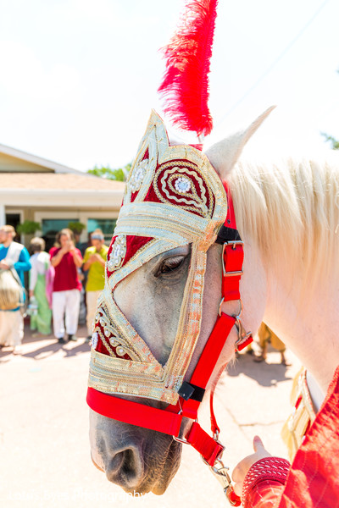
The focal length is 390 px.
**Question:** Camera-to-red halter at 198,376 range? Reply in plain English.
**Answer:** In this image, the depth of the red halter at 198,376 is roughly 62.2 centimeters.

